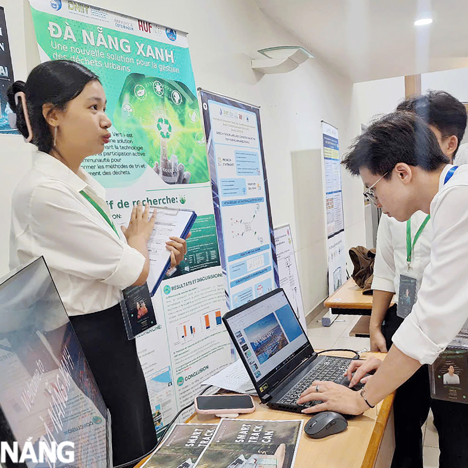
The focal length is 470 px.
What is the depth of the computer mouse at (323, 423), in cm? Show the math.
Edges: (304, 432), (345, 419)
True size ≈ 10.7 cm
Size in the image = √((345 - 304)² + (432 - 419)²) = 43 px
Depth = focal length × true size / size in the image = 470 × 10.7 / 43 = 117.0 cm
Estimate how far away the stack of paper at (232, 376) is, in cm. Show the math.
Edges: (201, 384), (253, 384)
True size ≈ 16.8 cm
Size in the image = 253 - 201 = 52 px
Depth = focal length × true size / size in the image = 470 × 16.8 / 52 = 151.8 cm
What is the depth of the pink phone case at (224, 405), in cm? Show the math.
Edges: (194, 405), (253, 403)
True size ≈ 16.5 cm
Size in the image = √((253 - 194)² + (405 - 403)²) = 59 px
Depth = focal length × true size / size in the image = 470 × 16.5 / 59 = 131.4 cm
